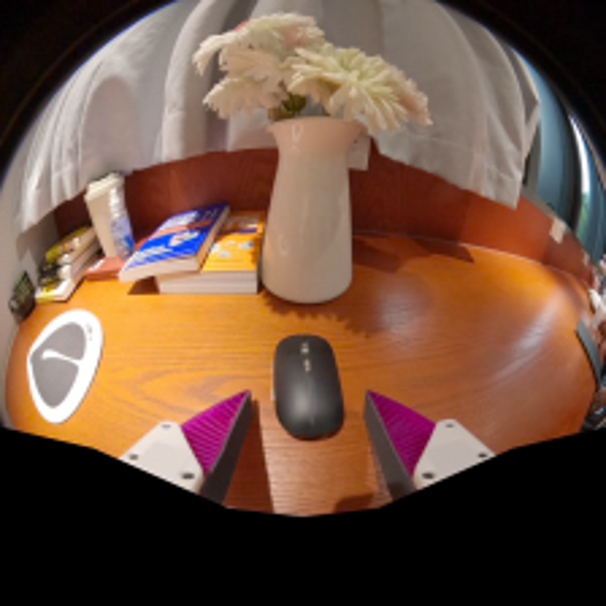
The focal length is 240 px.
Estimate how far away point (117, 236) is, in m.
0.300
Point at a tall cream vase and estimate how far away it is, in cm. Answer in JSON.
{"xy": [309, 209], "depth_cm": 24.5}
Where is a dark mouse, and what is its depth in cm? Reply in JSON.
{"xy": [309, 385], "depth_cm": 18.5}
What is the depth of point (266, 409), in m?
0.197
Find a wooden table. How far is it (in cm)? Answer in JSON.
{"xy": [461, 325], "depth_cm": 28.4}
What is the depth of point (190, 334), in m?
0.257
